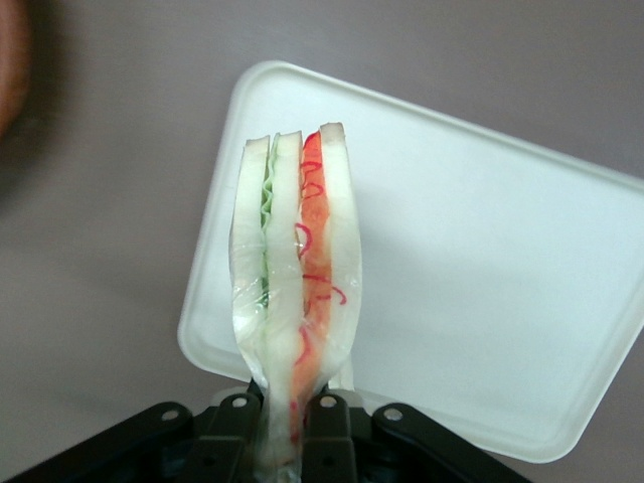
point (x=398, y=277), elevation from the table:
0 millimeters.
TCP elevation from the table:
176 millimeters.
